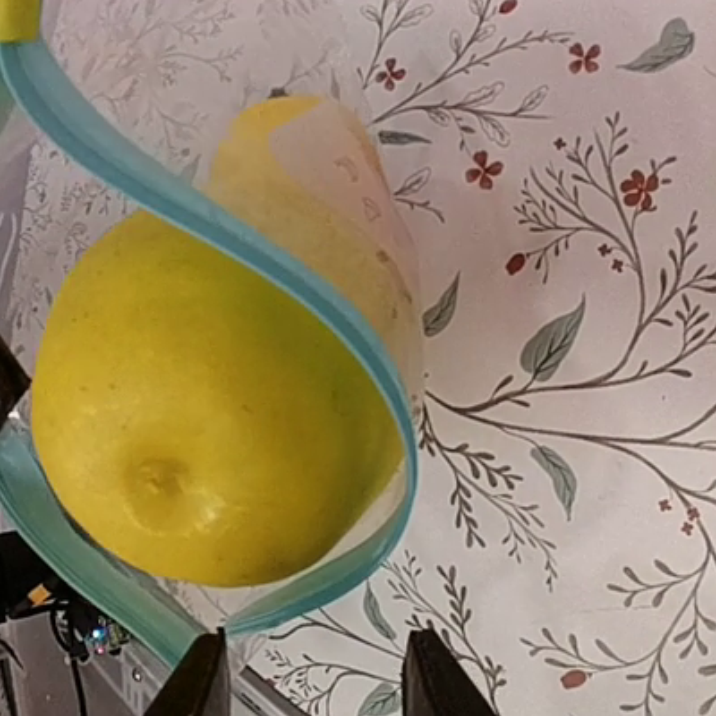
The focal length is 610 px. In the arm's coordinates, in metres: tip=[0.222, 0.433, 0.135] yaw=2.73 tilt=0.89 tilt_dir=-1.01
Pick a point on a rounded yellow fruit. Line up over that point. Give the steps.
Rounded yellow fruit: pixel (197, 419)
Where the gripper would land: (587, 501)
Error right in the picture ≈ -0.006 m
Error up in the picture ≈ 0.042 m
Picture right, in the arm's axes = (cos(yaw), sin(yaw)) = (cos(2.73), sin(2.73)) = (-0.916, 0.400)
Picture up, in the arm's axes = (-sin(yaw), cos(yaw)) = (-0.400, -0.916)
Move = error right · picture right + error up · picture up = -0.006 · (-0.916, 0.400) + 0.042 · (-0.400, -0.916) = (-0.011, -0.041) m
New position = tip + move = (0.222, 0.433) + (-0.011, -0.041) = (0.211, 0.392) m
Length of the move = √((-0.011)² + (-0.041)²) = 0.042 m
Lined up to begin with (within 0.02 m)? 0.042 ≥ 0.02, so no
